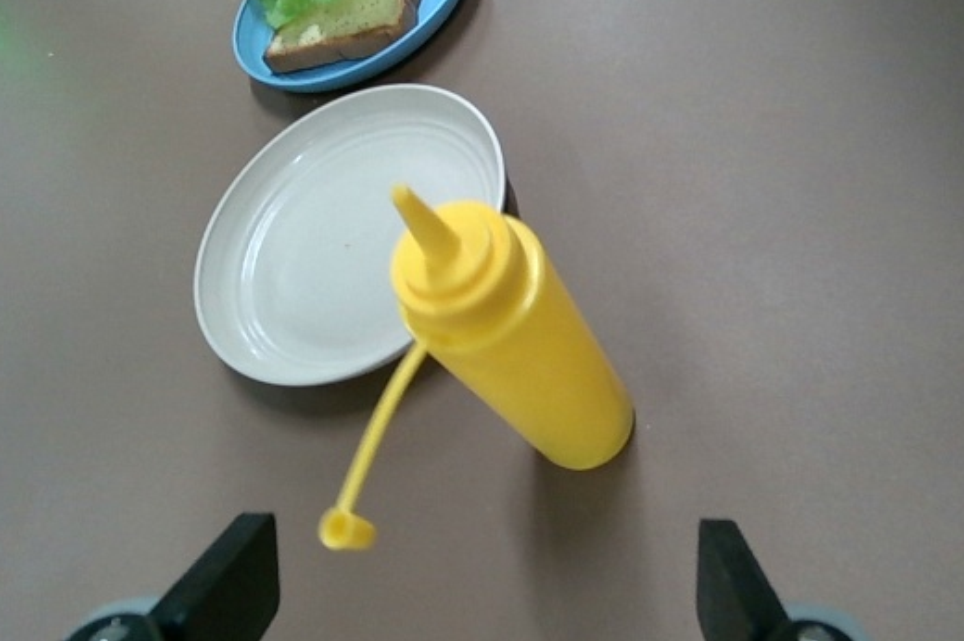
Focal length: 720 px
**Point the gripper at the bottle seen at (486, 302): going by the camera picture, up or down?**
up

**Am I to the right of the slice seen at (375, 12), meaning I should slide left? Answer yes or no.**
yes

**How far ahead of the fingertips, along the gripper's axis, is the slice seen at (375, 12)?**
about 0.364 meters

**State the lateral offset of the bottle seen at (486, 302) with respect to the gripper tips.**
0.004 meters to the left

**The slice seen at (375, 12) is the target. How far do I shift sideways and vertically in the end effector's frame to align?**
0.103 meters to the left / 0.203 meters up

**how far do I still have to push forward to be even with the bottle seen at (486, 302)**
about 0.039 meters

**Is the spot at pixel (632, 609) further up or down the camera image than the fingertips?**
down

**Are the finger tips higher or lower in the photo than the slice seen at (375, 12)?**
lower

